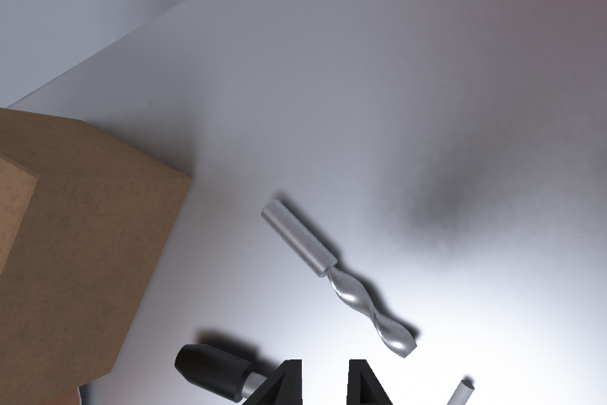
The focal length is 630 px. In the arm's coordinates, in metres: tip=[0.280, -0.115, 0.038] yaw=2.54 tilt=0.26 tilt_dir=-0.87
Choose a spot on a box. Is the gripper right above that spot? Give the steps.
Box: at (73, 249)
Going straight down, the gripper lands at: (379, 332)
Gap right in the image: about -0.083 m
Gap up in the image: about 0.030 m
Image right, in the arm's axes = (cos(yaw), sin(yaw)) = (cos(2.54), sin(2.54)) = (-0.824, 0.566)
Image up, in the arm's axes = (-sin(yaw), cos(yaw)) = (-0.566, -0.824)
Move = gap right * image right + gap up * image up = -0.083 * (-0.824, 0.566) + 0.030 * (-0.566, -0.824) = (0.051, -0.072) m
New position = tip + move = (0.280, -0.115) + (0.051, -0.072) = (0.331, -0.187) m
Distance to move = sqrt(0.051^2 + (-0.072)^2) = 0.088 m
Lined up (within 0.02 m)? 0.088 >= 0.02, so no
